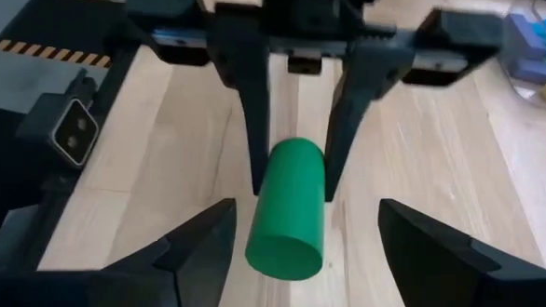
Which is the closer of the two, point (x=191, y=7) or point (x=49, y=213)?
Point (x=191, y=7).
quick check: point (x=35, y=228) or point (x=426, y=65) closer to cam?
Point (x=426, y=65).
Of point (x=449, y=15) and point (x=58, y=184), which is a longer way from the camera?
Point (x=58, y=184).
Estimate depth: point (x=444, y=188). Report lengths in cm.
About 30.1 cm.
